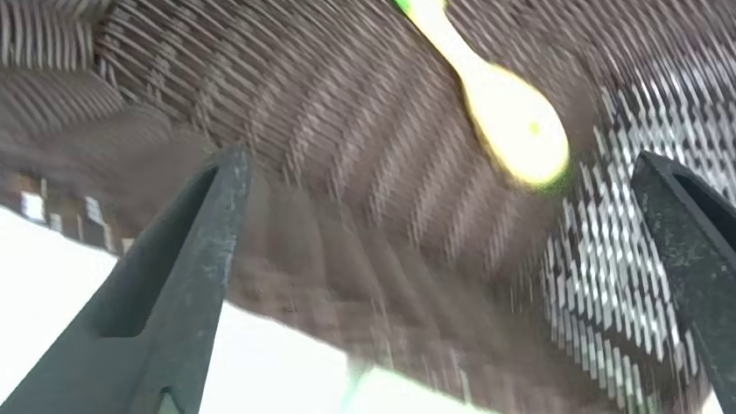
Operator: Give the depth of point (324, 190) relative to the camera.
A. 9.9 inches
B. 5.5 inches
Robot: A. 9.9 inches
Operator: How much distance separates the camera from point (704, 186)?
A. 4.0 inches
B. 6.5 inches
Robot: A. 4.0 inches
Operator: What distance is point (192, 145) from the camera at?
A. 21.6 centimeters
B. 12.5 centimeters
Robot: A. 21.6 centimeters
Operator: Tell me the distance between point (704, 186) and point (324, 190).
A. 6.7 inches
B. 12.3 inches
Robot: A. 6.7 inches
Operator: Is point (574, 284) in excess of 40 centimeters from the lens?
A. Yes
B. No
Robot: B. No
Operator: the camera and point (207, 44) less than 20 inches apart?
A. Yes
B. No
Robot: A. Yes
